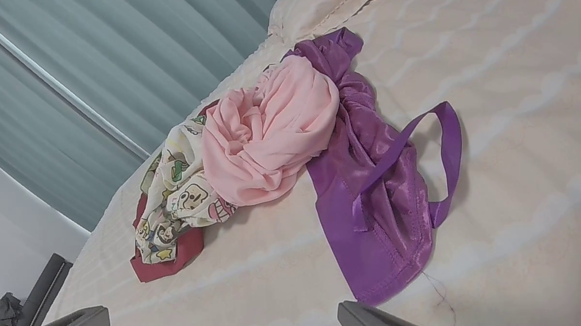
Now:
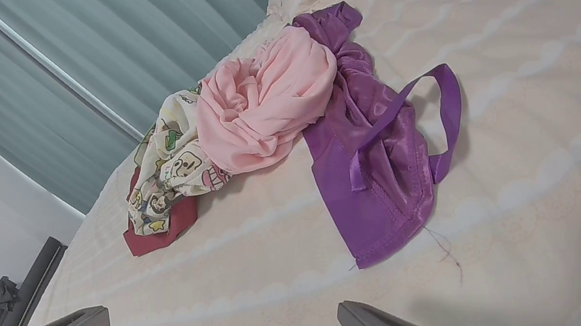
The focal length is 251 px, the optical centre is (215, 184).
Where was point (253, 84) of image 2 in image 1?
[257, 114]
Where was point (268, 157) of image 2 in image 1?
[272, 191]
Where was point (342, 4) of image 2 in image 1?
[343, 30]
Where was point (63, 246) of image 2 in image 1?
[68, 264]
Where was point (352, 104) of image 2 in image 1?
[355, 140]
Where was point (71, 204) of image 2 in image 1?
[75, 221]
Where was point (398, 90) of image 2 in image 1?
[399, 128]
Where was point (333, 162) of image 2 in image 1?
[336, 201]
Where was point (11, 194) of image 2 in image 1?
[16, 210]
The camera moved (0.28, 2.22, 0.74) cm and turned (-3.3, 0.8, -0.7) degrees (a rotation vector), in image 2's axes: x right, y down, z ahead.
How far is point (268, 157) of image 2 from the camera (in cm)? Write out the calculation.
In image 1: (272, 191)
Lens distortion: small
With the camera's turn undone = (272, 191) rotated by (3.3, -0.8, 0.7) degrees = (268, 177)
Parallax in y = 177 - 157 = 20 px
Pixels from centre = 177 - 184 = -7 px
Depth = (focal length · move down - pixels from centre · move ahead) / parallax = (251 · 2.22 - (-7) · 0.74) / 20 = (557.22 - (-5.18)) / 20 = 562.4 / 20 = 28.1 cm
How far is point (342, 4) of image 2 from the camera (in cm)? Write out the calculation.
In image 1: (343, 30)
Lens distortion: too large to triangulate
Depth by eye ≈ 33.6 cm
